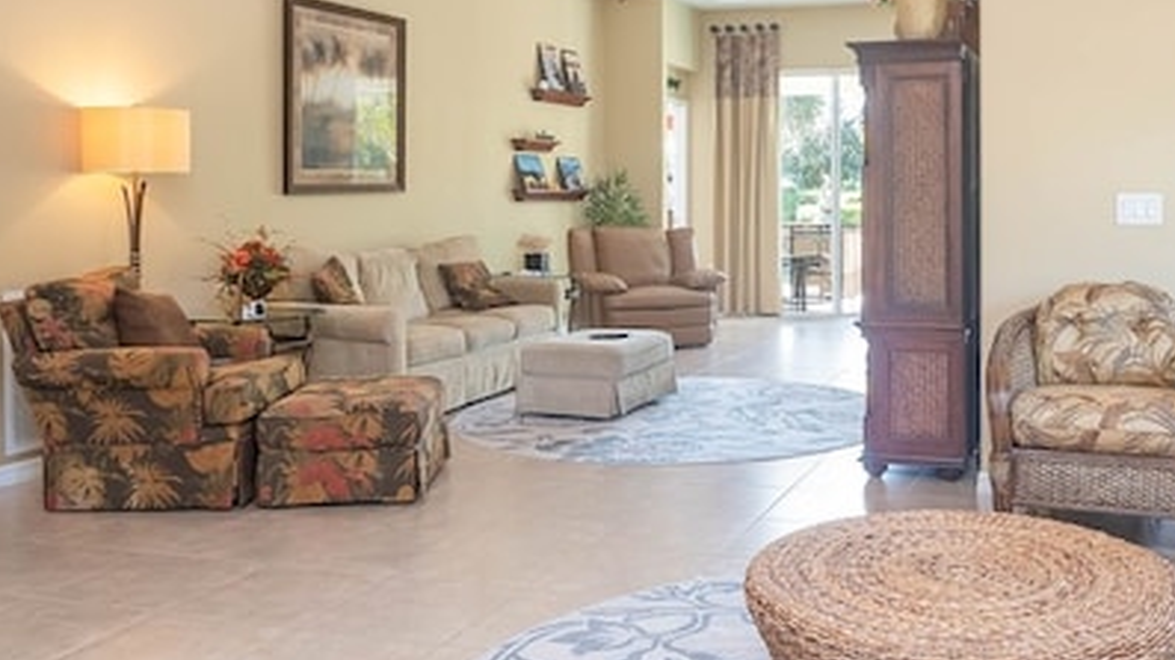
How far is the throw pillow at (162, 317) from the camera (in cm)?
473.4
